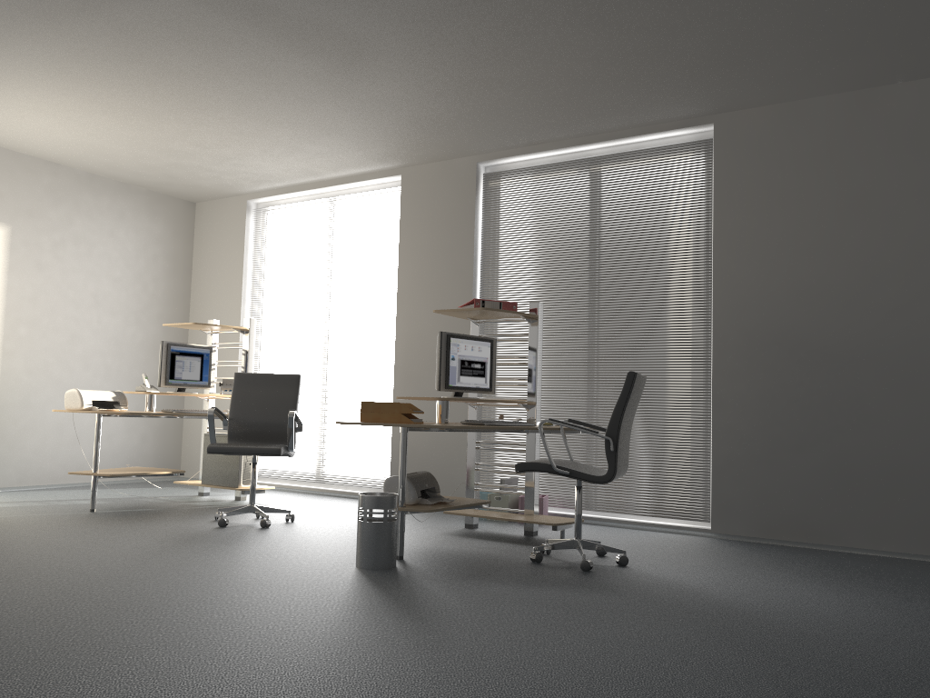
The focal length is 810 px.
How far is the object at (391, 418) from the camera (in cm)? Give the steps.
Edges: (360, 416), (422, 420)
Real size ≈ 35.1 cm
Size in pixels = sqrt((422 - 360)^2 + (420 - 416)^2) = 62 px
Depth = focal length * real size / size in pixels = 810 * 35.1 / 62 = 458.6 cm
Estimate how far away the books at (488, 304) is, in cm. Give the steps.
Edges: (459, 306), (517, 310)
Real size ≈ 39.4 cm
Size in pixels = sqrt((517 - 459)^2 + (310 - 306)^2) = 58 px
Depth = focal length * real size / size in pixels = 810 * 39.4 / 58 = 550.2 cm
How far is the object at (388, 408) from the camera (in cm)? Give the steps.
Edges: (360, 410), (422, 410)
Real size ≈ 34.8 cm
Size in pixels = 422 - 360 = 62 px
Depth = focal length * real size / size in pixels = 810 * 34.8 / 62 = 454.6 cm
